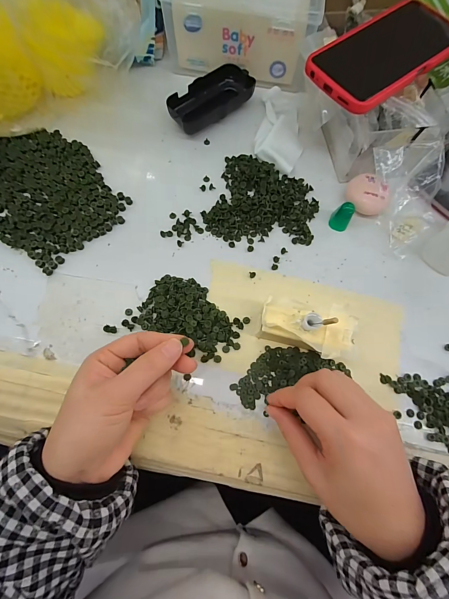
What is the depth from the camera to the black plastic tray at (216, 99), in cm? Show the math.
Opposite edges: (174, 120), (248, 72)
Actual size parallel to the image plane ≈ 10.9 cm
Apparent size = √((248 − 174)² + (120 − 72)²) = 88 px
Focal length ≈ 280 px
Distance from the camera = focal length × actual size ÷ apparent size = 280 × 10.9 ÷ 88 = 34.7 cm
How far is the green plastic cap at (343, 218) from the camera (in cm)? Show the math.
Opposite edges: (349, 201), (334, 230)
Actual size parallel to the image plane ≈ 3.5 cm
Apparent size = √((349 − 334)² + (230 − 201)²) = 33 px
Distance from the camera = focal length × actual size ÷ apparent size = 280 × 3.5 ÷ 33 = 29.7 cm
